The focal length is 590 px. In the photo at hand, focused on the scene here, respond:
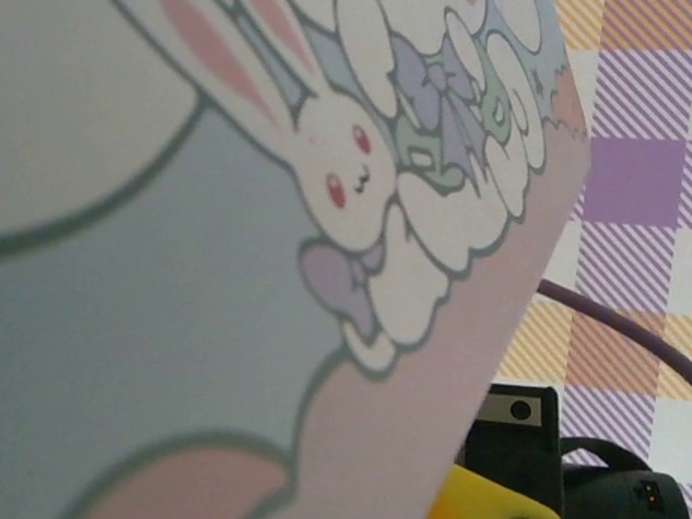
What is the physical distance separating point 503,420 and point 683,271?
0.532 meters

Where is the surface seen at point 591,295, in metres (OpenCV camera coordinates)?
(0.258, 0.037, 0.650)

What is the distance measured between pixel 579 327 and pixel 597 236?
0.320 feet

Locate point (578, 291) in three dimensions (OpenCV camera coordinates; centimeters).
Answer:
(24.5, 3.3, 65.2)

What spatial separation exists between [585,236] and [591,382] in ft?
0.512

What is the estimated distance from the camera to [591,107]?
2.063 ft

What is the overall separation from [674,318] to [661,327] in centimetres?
1.6

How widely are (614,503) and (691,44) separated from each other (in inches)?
21.35

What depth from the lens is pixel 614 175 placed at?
0.632 meters

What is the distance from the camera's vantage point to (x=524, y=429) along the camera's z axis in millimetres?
189

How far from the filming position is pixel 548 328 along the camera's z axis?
66.1cm

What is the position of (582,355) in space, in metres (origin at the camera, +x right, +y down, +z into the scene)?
(0.251, 0.102, 0.658)

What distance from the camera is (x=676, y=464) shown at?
0.654 m

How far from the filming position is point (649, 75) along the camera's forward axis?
0.616 metres

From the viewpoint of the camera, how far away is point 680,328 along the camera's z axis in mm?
639

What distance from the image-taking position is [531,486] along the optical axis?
17.8 cm

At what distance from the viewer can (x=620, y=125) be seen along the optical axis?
62.6cm

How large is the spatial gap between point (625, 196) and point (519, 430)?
51.5 cm
